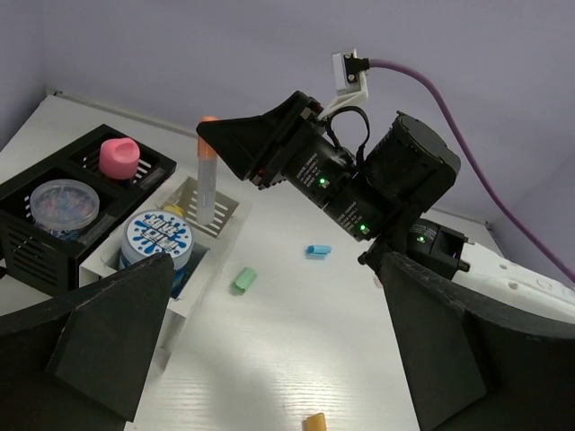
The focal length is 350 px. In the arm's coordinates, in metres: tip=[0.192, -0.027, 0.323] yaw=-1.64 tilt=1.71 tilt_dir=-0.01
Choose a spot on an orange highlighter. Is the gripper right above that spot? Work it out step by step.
Orange highlighter: at (207, 154)
Where the gripper would land: below the image
Gap right in the image ≈ -0.042 m
Gap up in the image ≈ 0.224 m
Image right, in the arm's axes = (cos(yaw), sin(yaw)) = (cos(-1.64), sin(-1.64)) = (-0.069, -0.998)
Image up, in the arm's axes = (-sin(yaw), cos(yaw)) = (0.998, -0.069)
Move = gap right × image right + gap up × image up = -0.042 × (-0.069, -0.998) + 0.224 × (0.998, -0.069) = (0.226, 0.026) m
Target = tip + move = (0.192, -0.027) + (0.226, 0.026) = (0.418, -0.001) m
Length of the move = √(0.226² + 0.026²) = 0.227 m
Lined up (within 0.02 m)? 0.227 ≥ 0.02, so no
